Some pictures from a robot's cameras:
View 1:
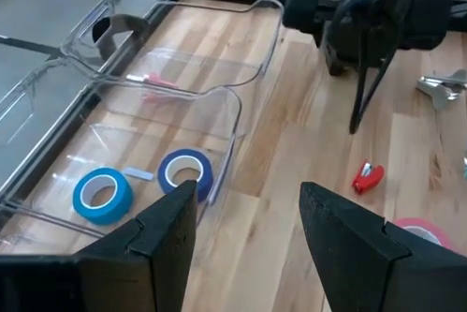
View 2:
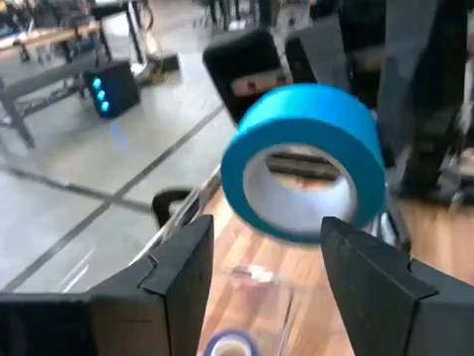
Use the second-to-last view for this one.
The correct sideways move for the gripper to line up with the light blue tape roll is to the left.
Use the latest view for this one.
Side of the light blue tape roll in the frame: right.
